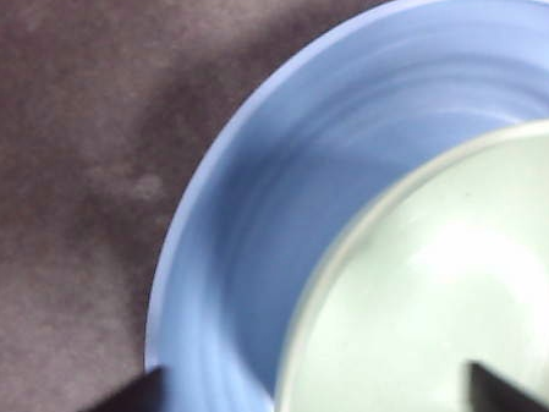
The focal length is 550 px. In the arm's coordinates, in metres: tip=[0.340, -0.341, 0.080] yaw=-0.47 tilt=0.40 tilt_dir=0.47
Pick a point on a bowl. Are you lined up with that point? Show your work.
Bowl: at (533, 253)
Spot straight below the gripper: (284, 337)
Error right in the image ~ 0.077 m
Error up in the image ~ 0.025 m
Image right, in the arm's axes = (cos(yaw), sin(yaw)) = (cos(-0.47), sin(-0.47)) = (0.892, -0.453)
Image up, in the arm's axes = (-sin(yaw), cos(yaw)) = (0.453, 0.892)
Move = error right * image right + error up * image up = 0.077 * (0.892, -0.453) + 0.025 * (0.453, 0.892) = (0.080, -0.013) m
Goal = tip + move = (0.340, -0.341) + (0.080, -0.013) = (0.420, -0.354) m
Length of the move = sqrt(0.080**2 + (-0.013)**2) = 0.081 m
Lined up (within 0.02 m)? 0.081 >= 0.02, so no
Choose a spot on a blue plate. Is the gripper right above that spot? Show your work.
Blue plate: at (438, 67)
Spot straight below the gripper: (284, 337)
Error right in the image ~ 0.046 m
Error up in the image ~ 0.082 m
Image right, in the arm's axes = (cos(yaw), sin(yaw)) = (cos(-0.47), sin(-0.47)) = (0.892, -0.453)
Image up, in the arm's axes = (-sin(yaw), cos(yaw)) = (0.453, 0.892)
Move = error right * image right + error up * image up = 0.046 * (0.892, -0.453) + 0.082 * (0.453, 0.892) = (0.078, 0.052) m
Goal = tip + move = (0.340, -0.341) + (0.078, 0.052) = (0.418, -0.289) m
Length of the move = sqrt(0.078**2 + 0.052**2) = 0.094 m
Lined up (within 0.02 m)? 0.094 >= 0.02, so no
